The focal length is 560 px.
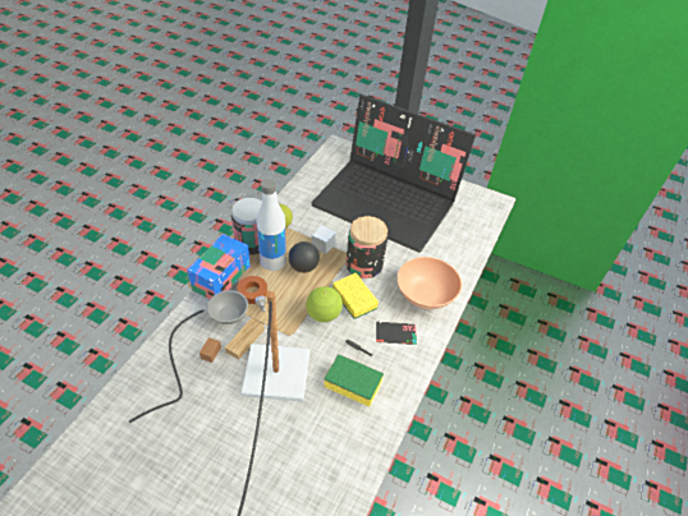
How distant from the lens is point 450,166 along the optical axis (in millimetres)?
1407

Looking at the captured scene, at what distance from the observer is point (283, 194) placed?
4.779 ft

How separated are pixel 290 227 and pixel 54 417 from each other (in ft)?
4.087

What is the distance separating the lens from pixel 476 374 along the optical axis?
2172 millimetres

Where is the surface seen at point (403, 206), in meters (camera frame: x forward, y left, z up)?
(1.432, -0.149, 0.130)

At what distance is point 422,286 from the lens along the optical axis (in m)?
1.267

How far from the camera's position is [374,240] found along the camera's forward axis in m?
1.189

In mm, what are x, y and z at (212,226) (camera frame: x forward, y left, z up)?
(2638, 618, 146)

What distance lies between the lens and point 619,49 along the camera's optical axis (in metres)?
1.826

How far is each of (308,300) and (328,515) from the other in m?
0.418

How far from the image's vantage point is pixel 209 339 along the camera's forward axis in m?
1.116

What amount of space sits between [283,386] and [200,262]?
328 mm

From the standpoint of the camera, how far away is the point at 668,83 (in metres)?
1.826

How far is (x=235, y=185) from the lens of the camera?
2842 millimetres

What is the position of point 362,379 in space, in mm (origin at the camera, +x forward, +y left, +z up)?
(1063, -35, -234)
